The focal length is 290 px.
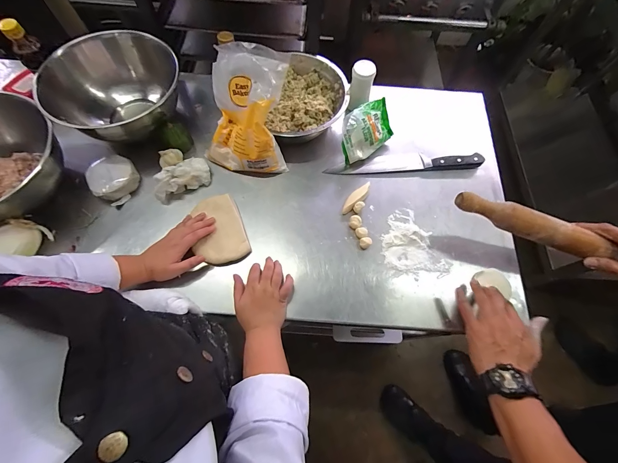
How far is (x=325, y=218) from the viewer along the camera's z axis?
2.028ft

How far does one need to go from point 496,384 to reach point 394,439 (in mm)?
883

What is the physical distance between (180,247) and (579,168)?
2264mm

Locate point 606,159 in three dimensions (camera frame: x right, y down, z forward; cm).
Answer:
(167.5, -40.8, 165.6)

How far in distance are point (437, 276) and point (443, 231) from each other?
3.84 inches

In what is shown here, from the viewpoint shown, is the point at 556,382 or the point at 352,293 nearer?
the point at 352,293

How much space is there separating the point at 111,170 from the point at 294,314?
0.480 meters

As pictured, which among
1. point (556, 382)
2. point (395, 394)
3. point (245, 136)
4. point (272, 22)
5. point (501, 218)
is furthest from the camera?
point (556, 382)

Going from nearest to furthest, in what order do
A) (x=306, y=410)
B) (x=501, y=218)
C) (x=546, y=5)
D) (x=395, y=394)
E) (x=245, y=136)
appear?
(x=306, y=410) < (x=501, y=218) < (x=245, y=136) < (x=395, y=394) < (x=546, y=5)

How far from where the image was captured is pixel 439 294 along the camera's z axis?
564 millimetres

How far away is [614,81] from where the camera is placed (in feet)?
5.115

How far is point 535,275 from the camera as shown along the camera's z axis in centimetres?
125.4

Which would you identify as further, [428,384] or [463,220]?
[428,384]

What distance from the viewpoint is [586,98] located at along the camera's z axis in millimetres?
1669

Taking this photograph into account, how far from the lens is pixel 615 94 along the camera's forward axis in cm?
155.4

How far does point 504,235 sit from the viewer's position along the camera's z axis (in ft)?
1.988

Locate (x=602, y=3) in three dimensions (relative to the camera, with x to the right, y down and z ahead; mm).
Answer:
(1432, -1113, 1433)

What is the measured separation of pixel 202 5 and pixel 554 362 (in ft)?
6.093

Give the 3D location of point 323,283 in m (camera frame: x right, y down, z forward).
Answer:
(0.028, 0.100, 0.567)

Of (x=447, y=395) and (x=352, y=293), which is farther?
(x=447, y=395)

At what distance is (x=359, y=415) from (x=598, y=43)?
2187 millimetres

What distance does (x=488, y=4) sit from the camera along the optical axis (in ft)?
4.039

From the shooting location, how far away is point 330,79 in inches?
27.17
